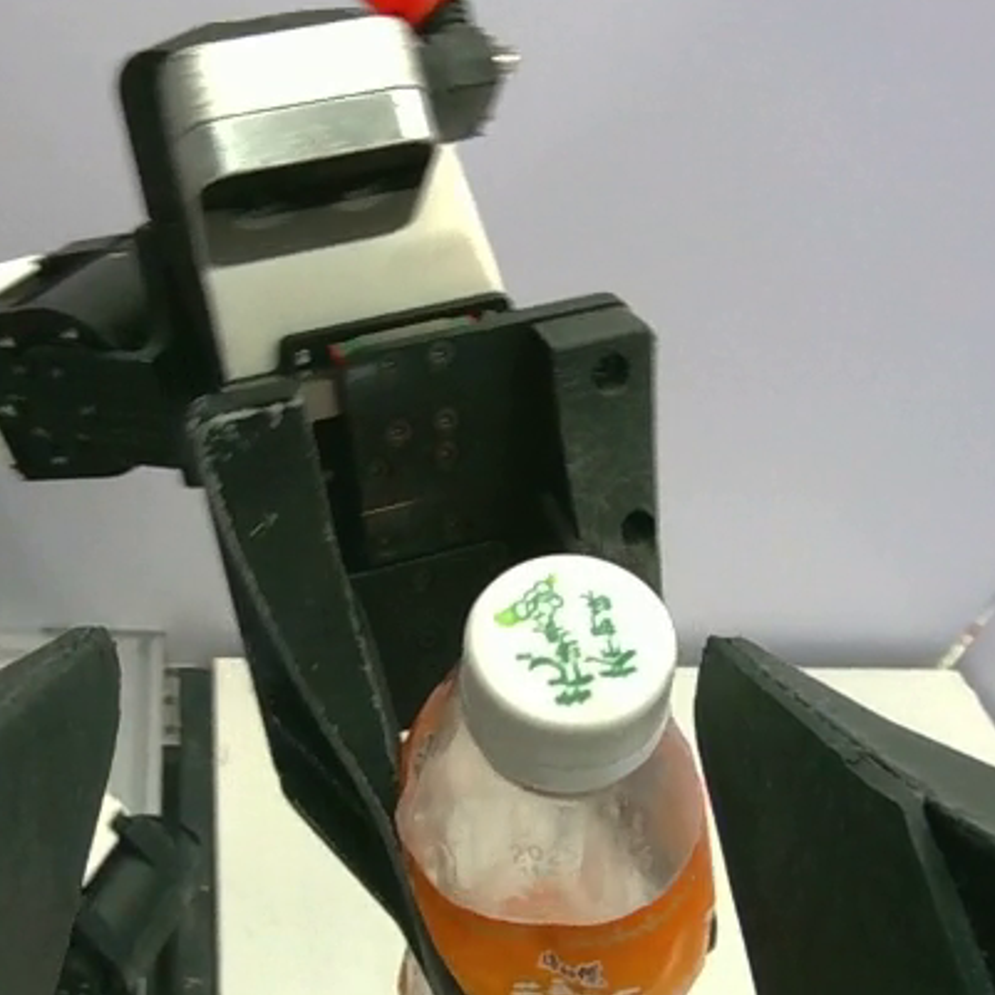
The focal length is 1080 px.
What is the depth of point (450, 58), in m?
0.184
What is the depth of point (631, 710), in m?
0.141
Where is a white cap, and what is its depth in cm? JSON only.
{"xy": [569, 631], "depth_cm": 14.8}
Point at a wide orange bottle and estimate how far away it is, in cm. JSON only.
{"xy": [554, 834], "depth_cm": 15.4}
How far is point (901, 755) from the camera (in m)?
0.098
